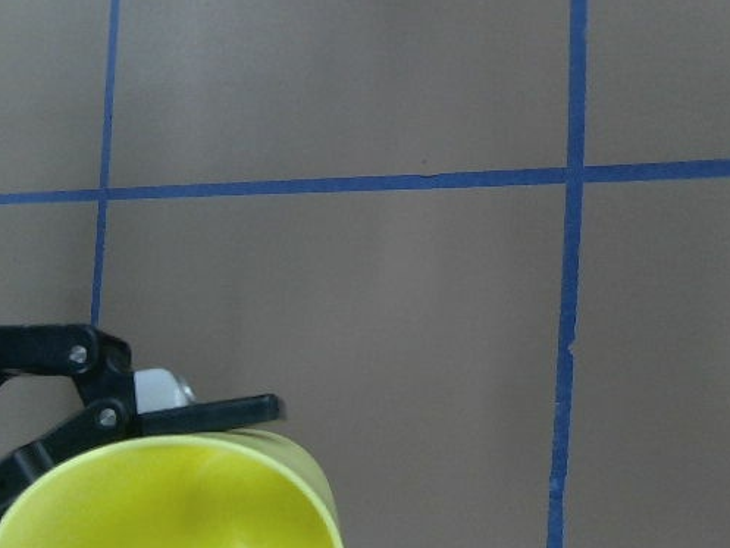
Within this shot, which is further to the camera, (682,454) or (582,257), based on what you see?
(582,257)

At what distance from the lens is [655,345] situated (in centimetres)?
37.8

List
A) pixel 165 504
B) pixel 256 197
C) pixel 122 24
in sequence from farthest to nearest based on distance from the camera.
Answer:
pixel 122 24 > pixel 256 197 > pixel 165 504

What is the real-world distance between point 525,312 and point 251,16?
1.019 ft

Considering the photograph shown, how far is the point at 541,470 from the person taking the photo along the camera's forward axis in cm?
40.1

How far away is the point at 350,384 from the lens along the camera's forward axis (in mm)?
465

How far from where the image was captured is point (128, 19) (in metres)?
0.591

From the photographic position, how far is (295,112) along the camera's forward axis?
1.650ft

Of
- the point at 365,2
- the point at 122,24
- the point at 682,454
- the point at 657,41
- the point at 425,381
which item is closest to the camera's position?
the point at 682,454

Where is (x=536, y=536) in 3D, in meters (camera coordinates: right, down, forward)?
(0.103, 0.157, 0.398)

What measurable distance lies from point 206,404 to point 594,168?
300 millimetres

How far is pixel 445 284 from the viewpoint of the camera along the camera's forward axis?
0.438 m

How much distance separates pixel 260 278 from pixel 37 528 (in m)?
0.353

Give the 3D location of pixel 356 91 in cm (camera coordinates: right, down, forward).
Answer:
(-0.6, -12.8, 48.1)

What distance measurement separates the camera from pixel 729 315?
1.189ft

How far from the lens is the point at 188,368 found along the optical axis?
1.743 feet

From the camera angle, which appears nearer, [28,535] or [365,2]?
[28,535]

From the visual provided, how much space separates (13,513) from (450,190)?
1.114 feet

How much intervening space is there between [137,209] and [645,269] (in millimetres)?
399

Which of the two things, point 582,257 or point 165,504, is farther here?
point 582,257

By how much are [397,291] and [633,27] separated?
213 millimetres

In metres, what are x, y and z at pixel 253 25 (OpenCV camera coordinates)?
(-0.085, -0.190, 0.528)

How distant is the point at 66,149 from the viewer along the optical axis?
0.616 m
